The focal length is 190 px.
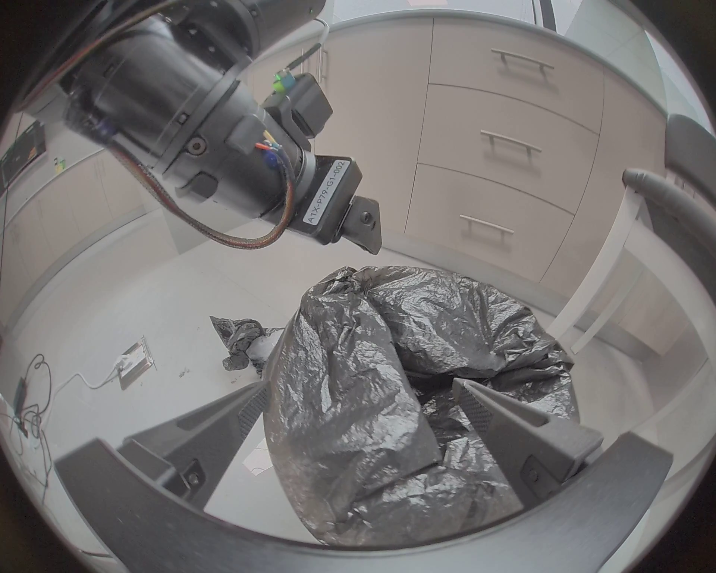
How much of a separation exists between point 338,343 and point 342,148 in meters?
0.653

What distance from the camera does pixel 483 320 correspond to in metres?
0.159

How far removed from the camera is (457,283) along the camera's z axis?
190 millimetres

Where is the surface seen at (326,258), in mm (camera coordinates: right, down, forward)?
(-110, -103, 675)

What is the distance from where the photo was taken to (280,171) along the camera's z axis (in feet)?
0.284

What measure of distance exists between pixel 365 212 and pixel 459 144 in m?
0.491

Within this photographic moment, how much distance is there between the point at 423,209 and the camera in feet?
1.760

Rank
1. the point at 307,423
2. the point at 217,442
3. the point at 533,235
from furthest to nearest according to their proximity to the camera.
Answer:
the point at 533,235
the point at 307,423
the point at 217,442

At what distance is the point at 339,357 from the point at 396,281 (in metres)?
0.112

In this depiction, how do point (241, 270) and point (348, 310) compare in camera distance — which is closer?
point (348, 310)

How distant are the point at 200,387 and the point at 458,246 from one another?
0.742m

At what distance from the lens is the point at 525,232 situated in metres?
0.407

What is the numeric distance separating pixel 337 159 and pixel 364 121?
0.557 metres

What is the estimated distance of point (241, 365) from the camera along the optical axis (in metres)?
0.290

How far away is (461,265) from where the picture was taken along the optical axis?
2.038ft

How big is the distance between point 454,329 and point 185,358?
1.710 feet

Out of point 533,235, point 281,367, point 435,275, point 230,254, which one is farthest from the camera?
point 230,254

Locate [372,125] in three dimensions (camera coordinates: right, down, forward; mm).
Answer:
(43, -473, 462)

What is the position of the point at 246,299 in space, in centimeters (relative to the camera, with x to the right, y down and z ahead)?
(-31.0, 3.3, 49.3)

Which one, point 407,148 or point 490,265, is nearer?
point 407,148

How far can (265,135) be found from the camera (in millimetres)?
66

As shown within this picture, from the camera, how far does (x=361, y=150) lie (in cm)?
52.3

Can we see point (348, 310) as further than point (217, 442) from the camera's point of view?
Yes
